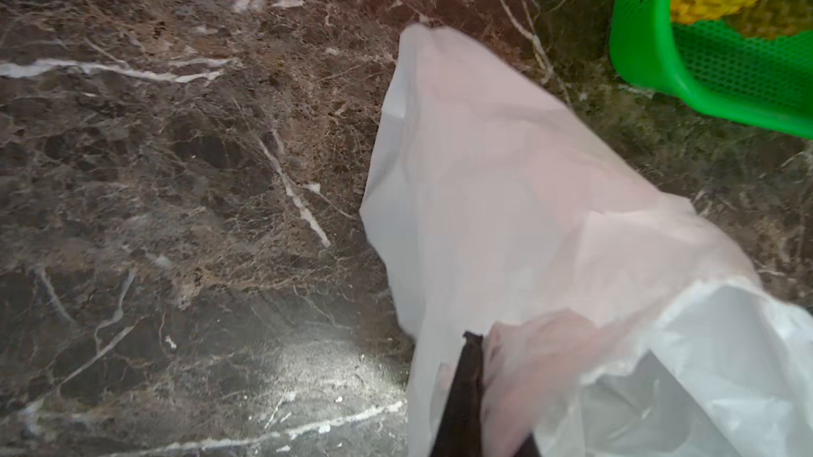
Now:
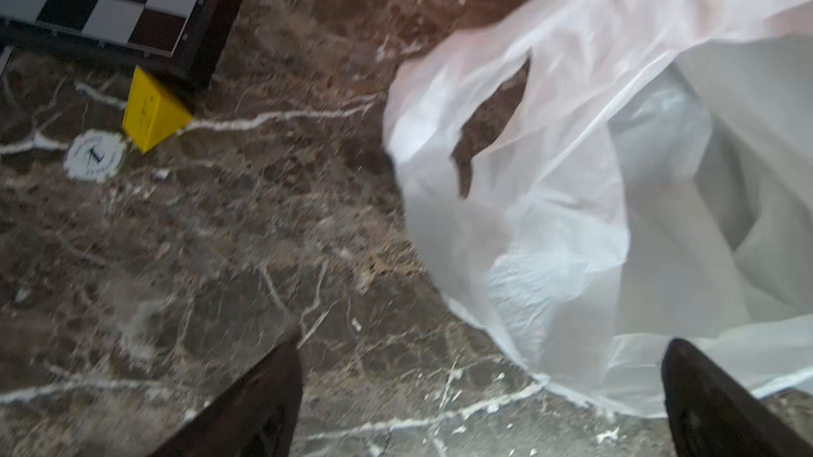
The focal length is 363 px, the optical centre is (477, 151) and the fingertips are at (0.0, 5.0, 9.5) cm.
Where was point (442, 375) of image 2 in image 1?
[271, 397]
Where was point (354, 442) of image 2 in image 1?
out of view
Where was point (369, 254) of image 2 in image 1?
[196, 264]
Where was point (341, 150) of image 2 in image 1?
[168, 129]
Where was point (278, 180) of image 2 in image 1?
[68, 158]
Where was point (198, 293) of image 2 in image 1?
out of view
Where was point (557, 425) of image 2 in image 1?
[390, 444]
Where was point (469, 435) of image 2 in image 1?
[293, 454]
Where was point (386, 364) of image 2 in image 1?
[204, 385]
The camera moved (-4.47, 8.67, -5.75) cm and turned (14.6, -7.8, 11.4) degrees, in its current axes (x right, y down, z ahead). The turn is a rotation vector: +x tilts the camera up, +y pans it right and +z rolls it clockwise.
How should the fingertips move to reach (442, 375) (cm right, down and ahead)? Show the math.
Match in image 1: (271, 397)
Lens distortion: small
Without the rotation = (271, 397) rotated by (-14.6, 7.8, -11.4) degrees = (360, 582)
Parallax in y = 582 - 375 = 207 px
Pixels from centre = 582 - 151 = 431 px
Depth = (focal length * move down - pixels from centre * move ahead) / parallax = (363 * 8.67 - 431 * (-5.75)) / 207 = (3147.21 - (-2478.25)) / 207 = 5625.46 / 207 = 27.2 cm
Right of the camera: about -2.7 cm
Down from the camera: about 15.8 cm
Offset = (right, down, depth) - fingertips = (-2.7, 15.8, 27.2) - (0.0, 5.0, 9.5) = (-2.7, 10.8, 17.7) cm
Would the fingertips close on that exact spot? no
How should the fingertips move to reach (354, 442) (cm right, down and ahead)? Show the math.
Match in image 1: out of view, so can't triangulate
Depth by eye: about 25.6 cm
Right of the camera: about -8.7 cm
Down from the camera: about 19.3 cm
Offset = (right, down, depth) - fingertips = (-8.7, 19.3, 25.6) - (0.0, 5.0, 9.5) = (-8.7, 14.3, 16.1) cm
Would the fingertips close on that exact spot? no
